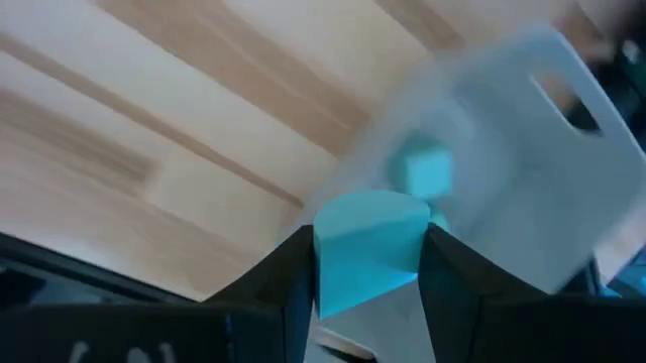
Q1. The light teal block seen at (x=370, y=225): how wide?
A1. That'd be about 1.2 in.

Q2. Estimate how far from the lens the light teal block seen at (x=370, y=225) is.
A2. I'd estimate 3.6 in.

